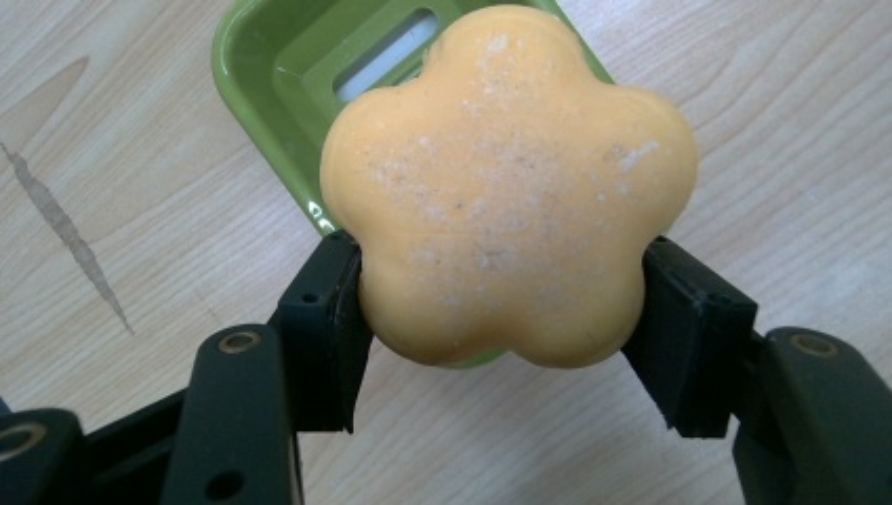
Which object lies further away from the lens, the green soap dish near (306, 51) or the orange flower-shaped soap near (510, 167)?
The green soap dish.
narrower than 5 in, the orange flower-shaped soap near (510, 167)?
Yes.
